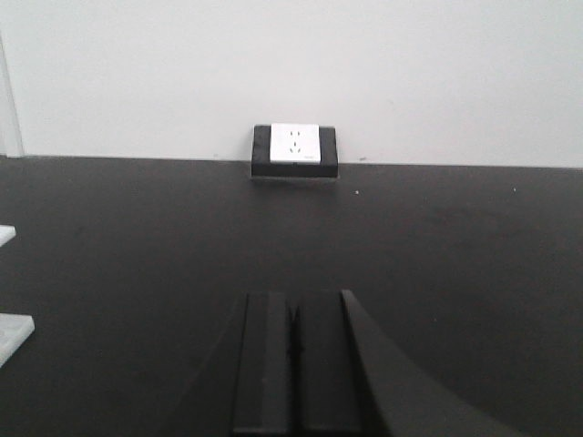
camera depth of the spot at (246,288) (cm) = 45
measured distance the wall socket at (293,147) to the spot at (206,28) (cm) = 24
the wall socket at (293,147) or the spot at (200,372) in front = spot at (200,372)
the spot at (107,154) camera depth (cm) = 83
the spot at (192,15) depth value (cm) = 74
